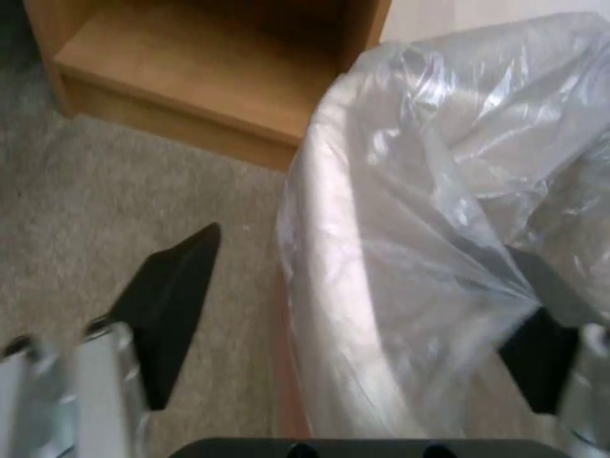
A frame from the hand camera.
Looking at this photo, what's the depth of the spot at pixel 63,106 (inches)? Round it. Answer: 17
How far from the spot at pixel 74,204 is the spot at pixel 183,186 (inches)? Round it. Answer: 5
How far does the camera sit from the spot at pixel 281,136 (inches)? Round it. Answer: 17
